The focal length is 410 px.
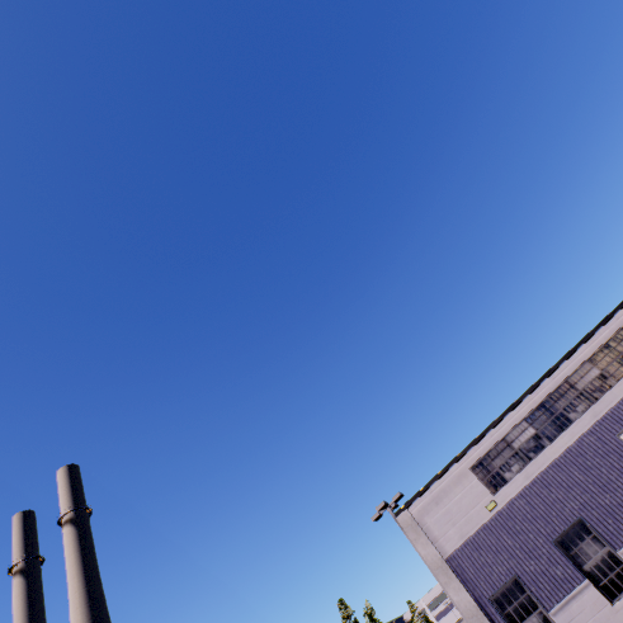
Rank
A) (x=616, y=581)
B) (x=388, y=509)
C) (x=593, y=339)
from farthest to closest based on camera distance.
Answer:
(x=388, y=509) > (x=593, y=339) > (x=616, y=581)

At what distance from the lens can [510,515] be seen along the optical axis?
17.3m

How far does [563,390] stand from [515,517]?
5.99m

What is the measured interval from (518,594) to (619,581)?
3.65 m

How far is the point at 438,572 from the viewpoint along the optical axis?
17670 millimetres

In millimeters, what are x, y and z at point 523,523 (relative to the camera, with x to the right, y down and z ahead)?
(9001, 8928, 16994)

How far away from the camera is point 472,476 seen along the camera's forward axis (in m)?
18.7

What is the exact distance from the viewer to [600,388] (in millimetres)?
17632

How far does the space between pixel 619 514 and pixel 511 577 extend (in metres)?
4.91

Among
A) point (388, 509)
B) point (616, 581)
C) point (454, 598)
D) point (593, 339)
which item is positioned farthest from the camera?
point (388, 509)

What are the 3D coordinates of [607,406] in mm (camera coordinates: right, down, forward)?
(12709, 4073, 17138)

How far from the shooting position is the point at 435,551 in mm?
18039

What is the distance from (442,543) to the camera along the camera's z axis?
18.2 meters

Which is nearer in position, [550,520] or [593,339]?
[550,520]

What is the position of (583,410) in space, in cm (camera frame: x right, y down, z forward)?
(1201, 435, 1764)

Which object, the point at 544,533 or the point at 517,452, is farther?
the point at 517,452

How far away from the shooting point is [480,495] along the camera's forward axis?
59.7 feet

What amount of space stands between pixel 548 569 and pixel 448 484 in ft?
15.5

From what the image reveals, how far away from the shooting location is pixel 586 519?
1600 centimetres

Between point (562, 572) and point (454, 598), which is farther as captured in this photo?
point (454, 598)

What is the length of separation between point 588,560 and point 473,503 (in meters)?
4.40

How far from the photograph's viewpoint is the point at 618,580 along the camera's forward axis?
15.0 m

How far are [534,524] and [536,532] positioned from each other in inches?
10.9
